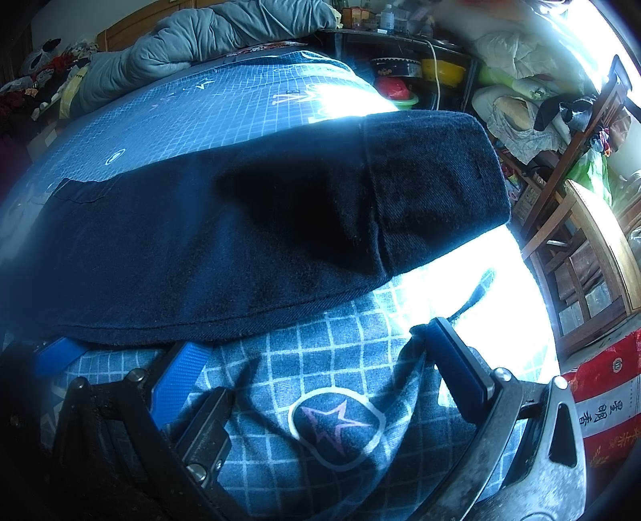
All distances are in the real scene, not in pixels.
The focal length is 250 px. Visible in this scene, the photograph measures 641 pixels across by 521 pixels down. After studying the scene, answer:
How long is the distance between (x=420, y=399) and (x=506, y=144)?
40.30 inches

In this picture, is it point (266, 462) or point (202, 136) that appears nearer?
point (266, 462)

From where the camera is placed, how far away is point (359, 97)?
27.3 cm

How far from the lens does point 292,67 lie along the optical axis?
1.367ft

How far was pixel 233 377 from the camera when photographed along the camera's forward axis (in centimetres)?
9.1

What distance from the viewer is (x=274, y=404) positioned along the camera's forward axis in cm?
8.3

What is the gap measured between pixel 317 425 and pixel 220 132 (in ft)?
0.853

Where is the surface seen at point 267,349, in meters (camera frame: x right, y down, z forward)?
(-0.020, 0.036, 0.094)

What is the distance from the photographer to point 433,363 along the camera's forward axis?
0.288 feet

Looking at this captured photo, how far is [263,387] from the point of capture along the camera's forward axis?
0.282 ft

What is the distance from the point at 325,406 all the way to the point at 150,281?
0.303ft

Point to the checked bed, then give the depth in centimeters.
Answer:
[224,104], 28.7 centimeters

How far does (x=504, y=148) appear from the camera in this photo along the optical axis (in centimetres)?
72.9

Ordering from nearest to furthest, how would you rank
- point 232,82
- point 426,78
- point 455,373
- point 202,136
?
point 455,373 → point 202,136 → point 232,82 → point 426,78

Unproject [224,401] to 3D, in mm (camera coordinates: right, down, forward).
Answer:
(-36, 55, 81)

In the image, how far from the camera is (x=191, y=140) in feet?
0.720

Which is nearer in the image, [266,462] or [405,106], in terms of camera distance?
[266,462]

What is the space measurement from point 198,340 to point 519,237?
1.082 m
